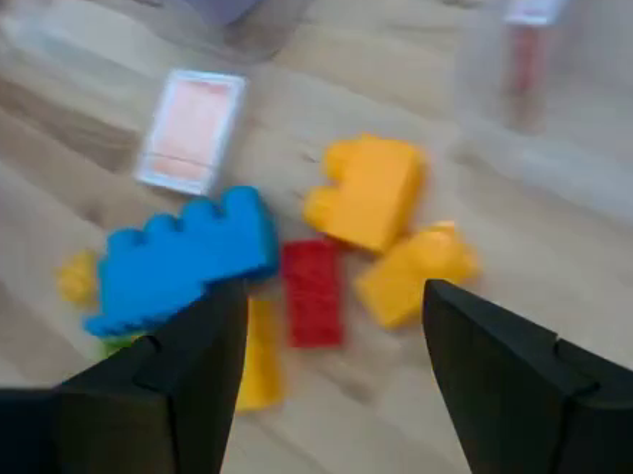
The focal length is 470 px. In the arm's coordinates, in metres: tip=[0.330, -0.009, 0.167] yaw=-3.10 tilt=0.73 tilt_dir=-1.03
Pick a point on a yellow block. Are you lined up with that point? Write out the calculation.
Yellow block: at (431, 257)
Where the gripper would land, going straight down: (435, 322)
Gap right in the image ≈ 0.007 m
Gap up in the image ≈ 0.030 m
Image right, in the arm's axes = (cos(yaw), sin(yaw)) = (cos(-3.10), sin(-3.10)) = (-0.999, -0.042)
Image up, in the arm's axes = (-sin(yaw), cos(yaw)) = (0.042, -0.999)
Move = gap right × image right + gap up × image up = 0.007 × (-0.999, -0.042) + 0.030 × (0.042, -0.999) = (-0.006, -0.030) m
Goal = tip + move = (0.330, -0.009) + (-0.006, -0.030) = (0.324, -0.039) m
Distance to move = √((-0.006)² + (-0.030)²) = 0.031 m
Lined up (within 0.02 m)? 0.031 ≥ 0.02, so no
